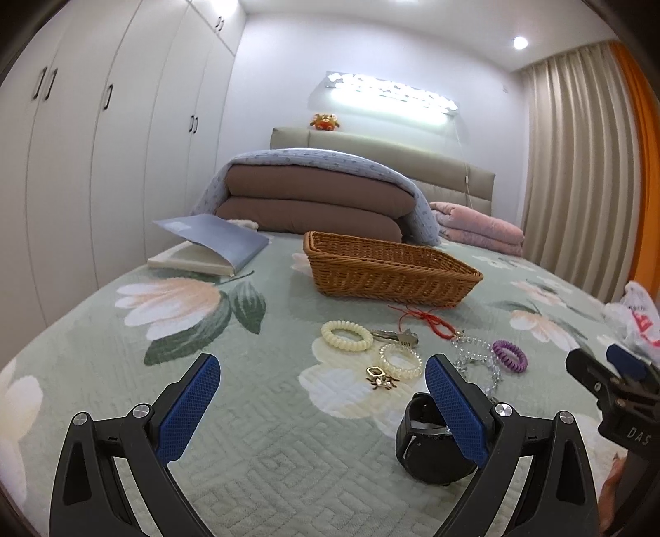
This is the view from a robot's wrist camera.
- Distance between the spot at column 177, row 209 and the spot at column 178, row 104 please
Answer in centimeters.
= 71.6
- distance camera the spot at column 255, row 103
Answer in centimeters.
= 169.9
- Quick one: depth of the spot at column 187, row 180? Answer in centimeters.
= 148.3
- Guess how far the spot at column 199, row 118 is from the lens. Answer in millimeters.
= 1393
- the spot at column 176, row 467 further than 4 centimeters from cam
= Yes
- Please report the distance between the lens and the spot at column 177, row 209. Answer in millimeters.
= 1454
